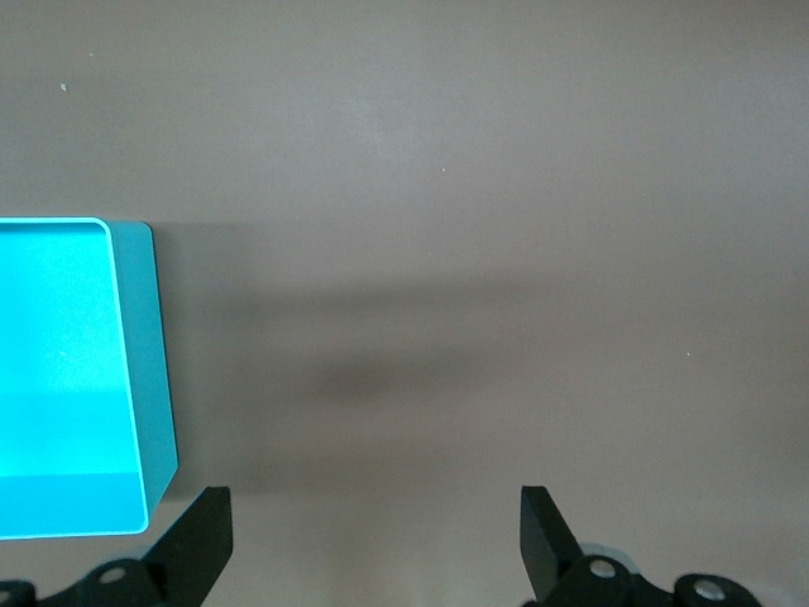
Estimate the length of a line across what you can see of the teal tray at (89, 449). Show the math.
Actual size ≈ 33.9 cm
Opposite edges: (89, 218), (89, 534)
Size in pixels = 534 - 218 = 316 px
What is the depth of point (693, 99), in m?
0.526
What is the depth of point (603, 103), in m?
0.523
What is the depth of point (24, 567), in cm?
62.1
